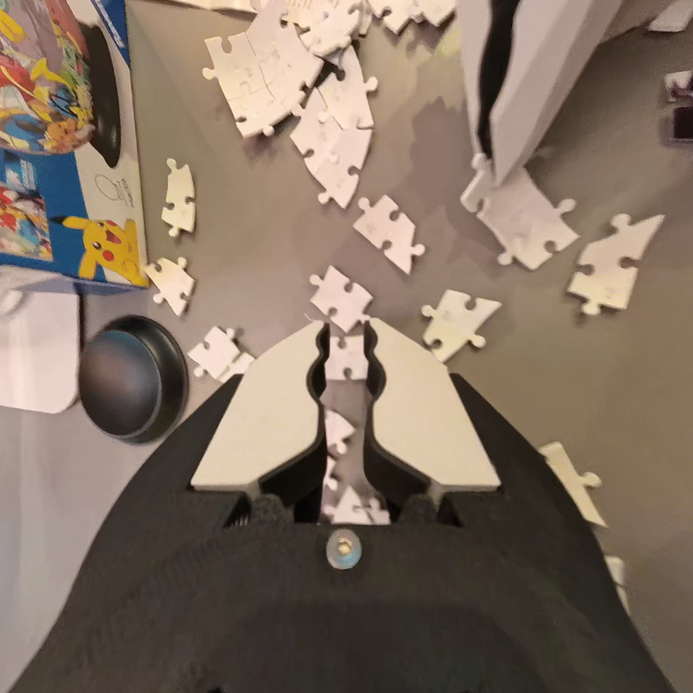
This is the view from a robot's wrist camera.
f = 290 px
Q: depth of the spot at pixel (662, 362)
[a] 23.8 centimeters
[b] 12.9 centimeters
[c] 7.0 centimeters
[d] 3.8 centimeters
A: [b] 12.9 centimeters
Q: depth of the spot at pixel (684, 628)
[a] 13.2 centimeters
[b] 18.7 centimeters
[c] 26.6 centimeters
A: [a] 13.2 centimeters
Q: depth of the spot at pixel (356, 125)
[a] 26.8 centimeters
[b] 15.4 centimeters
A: [b] 15.4 centimeters
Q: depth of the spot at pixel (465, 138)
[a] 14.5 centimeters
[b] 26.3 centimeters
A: [a] 14.5 centimeters
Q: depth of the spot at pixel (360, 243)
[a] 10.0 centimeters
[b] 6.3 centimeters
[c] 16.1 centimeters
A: [c] 16.1 centimeters
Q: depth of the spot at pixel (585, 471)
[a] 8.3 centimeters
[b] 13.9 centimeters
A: [b] 13.9 centimeters
